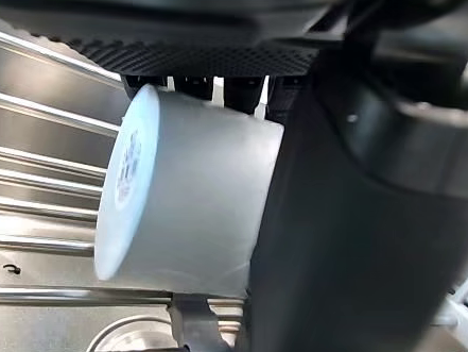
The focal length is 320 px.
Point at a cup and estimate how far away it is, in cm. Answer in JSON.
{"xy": [179, 200], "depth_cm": 8.4}
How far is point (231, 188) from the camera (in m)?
0.087
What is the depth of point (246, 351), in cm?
7.6
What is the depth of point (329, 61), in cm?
5.6
